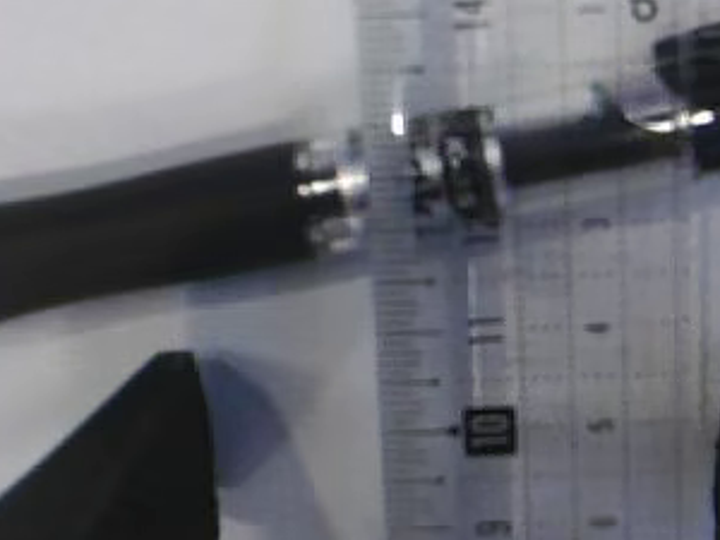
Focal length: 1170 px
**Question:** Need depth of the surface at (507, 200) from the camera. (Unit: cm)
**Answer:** About 11.1 cm.

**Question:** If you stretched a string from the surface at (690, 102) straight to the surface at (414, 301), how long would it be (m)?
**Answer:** About 0.033 m.

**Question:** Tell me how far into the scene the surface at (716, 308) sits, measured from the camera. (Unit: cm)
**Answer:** About 12.1 cm.

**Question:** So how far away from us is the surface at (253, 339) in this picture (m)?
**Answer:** About 0.125 m.

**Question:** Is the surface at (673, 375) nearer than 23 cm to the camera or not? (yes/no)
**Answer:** Yes.

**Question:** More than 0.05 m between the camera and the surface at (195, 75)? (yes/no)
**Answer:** Yes.

